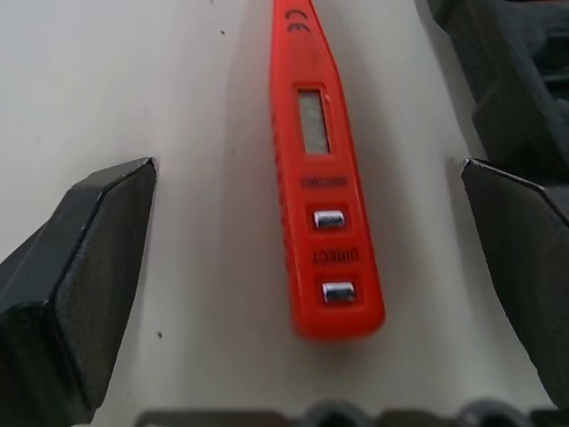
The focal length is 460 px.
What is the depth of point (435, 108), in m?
0.117
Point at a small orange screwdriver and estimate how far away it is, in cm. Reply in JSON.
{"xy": [311, 150], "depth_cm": 9.9}
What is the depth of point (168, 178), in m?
0.104
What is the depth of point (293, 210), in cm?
9.3
